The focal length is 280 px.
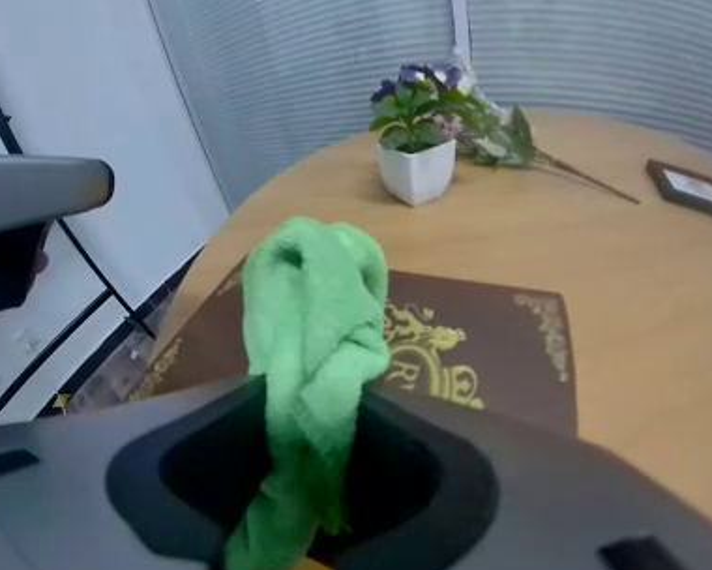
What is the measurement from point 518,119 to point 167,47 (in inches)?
48.83

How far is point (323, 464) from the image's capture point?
0.09m

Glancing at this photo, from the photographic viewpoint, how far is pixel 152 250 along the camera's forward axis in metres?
1.20

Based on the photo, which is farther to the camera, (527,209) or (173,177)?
(173,177)

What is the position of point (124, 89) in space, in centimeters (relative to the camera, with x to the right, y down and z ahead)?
(-98.4, -82.3, 78.4)

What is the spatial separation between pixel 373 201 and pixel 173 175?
1.32 meters

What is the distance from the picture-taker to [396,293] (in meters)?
0.17

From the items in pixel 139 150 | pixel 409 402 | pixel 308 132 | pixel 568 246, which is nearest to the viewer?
pixel 409 402

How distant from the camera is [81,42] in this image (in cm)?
53.8

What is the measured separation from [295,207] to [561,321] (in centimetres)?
30.7

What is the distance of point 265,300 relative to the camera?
4.07 inches

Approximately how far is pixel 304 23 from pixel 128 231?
116.7 centimetres

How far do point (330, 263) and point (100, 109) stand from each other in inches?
55.23

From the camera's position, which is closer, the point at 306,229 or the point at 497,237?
the point at 306,229

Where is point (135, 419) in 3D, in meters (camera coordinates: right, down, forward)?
(-0.054, 0.037, 0.057)

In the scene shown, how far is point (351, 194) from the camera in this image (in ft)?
1.16

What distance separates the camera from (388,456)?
0.08 m

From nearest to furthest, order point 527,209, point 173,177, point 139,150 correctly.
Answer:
point 527,209 < point 139,150 < point 173,177

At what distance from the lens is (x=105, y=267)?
3.301ft

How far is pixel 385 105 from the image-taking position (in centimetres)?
24.3

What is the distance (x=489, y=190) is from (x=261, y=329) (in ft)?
1.05

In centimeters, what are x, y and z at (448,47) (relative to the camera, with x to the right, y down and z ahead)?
(25.0, -55.9, 54.0)

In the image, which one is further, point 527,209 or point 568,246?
point 527,209
